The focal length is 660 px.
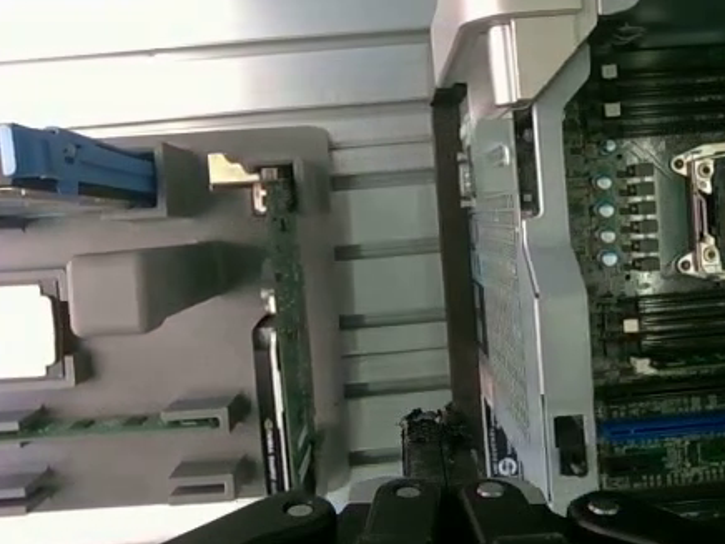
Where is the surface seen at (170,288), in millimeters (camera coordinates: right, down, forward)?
(-75, 6, 263)

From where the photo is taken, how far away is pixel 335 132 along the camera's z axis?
37.1cm

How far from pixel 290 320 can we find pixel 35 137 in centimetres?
13.8

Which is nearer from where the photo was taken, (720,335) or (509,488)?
(509,488)

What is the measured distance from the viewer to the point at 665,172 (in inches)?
13.58

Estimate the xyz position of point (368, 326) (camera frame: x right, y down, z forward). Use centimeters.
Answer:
(0.4, 3.1, 37.9)

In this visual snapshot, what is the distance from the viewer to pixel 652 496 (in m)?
0.36

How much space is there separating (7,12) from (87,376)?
210 millimetres

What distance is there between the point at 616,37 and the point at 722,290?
0.493ft

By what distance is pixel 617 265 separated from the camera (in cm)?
35.1

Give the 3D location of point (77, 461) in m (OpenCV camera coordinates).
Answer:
(-0.159, 0.106, 0.382)

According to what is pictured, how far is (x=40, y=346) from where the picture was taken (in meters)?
0.36

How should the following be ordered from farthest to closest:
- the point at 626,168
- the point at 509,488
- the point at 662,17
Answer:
the point at 626,168
the point at 662,17
the point at 509,488

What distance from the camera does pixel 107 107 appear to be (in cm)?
37.5

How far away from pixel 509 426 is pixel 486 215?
93 mm

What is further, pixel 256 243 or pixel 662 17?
pixel 256 243

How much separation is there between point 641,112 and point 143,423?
31.8 cm

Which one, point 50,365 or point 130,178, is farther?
point 50,365

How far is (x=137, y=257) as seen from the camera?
0.767 ft

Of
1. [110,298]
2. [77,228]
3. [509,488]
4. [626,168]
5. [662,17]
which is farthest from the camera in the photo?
[77,228]

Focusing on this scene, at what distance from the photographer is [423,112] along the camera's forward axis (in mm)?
367

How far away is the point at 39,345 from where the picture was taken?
0.36 m

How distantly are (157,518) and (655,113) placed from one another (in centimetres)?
36.3
